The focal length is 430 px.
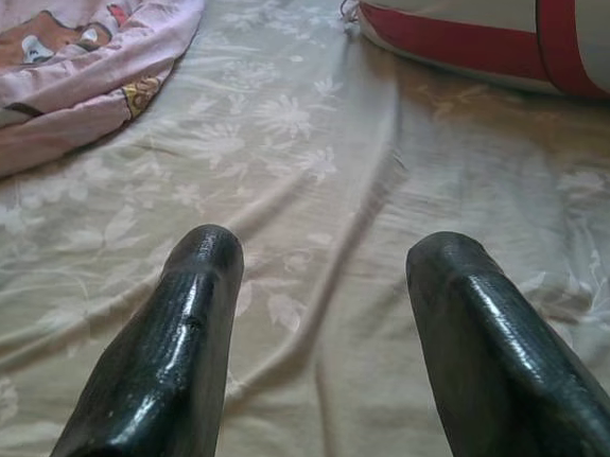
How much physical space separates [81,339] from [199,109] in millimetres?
339

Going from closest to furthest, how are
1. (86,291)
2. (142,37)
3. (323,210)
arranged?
(86,291) → (323,210) → (142,37)

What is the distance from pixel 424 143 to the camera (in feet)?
1.898

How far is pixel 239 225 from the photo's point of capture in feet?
1.441

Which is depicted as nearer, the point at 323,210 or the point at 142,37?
the point at 323,210

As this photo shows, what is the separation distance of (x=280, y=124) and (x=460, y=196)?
24.6 cm

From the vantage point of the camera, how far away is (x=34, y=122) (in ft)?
1.468

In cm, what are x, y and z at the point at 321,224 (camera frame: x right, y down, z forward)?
(1.7, -0.4, 45.6)

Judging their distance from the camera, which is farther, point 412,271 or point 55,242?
point 55,242

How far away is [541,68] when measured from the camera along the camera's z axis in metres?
0.633

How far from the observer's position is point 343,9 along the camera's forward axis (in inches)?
32.29

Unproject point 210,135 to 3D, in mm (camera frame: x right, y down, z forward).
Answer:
(-119, -117, 537)

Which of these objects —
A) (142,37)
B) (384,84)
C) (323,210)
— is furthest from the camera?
(384,84)

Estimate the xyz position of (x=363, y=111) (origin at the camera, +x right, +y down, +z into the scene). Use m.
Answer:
(0.081, -0.164, 0.606)

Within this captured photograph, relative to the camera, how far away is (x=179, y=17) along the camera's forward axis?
2.138 ft

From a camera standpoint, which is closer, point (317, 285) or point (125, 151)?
point (317, 285)

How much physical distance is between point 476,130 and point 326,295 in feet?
1.226

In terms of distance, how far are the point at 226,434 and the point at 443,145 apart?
0.450 metres

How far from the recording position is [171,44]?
608 mm

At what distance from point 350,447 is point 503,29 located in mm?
585

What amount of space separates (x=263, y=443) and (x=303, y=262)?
0.551 ft

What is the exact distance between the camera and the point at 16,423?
0.976 feet

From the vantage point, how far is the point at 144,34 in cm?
58.1
